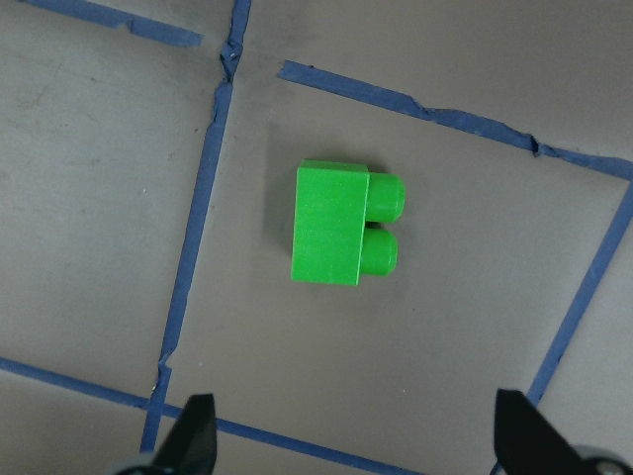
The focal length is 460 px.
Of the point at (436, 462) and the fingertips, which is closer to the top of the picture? the fingertips
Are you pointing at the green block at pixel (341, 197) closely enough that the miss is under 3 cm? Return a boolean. false
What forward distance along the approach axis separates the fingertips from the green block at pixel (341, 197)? 8.7 cm
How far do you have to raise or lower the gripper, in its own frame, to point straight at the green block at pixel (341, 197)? 6.9 cm up
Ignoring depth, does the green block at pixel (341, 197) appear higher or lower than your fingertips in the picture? higher
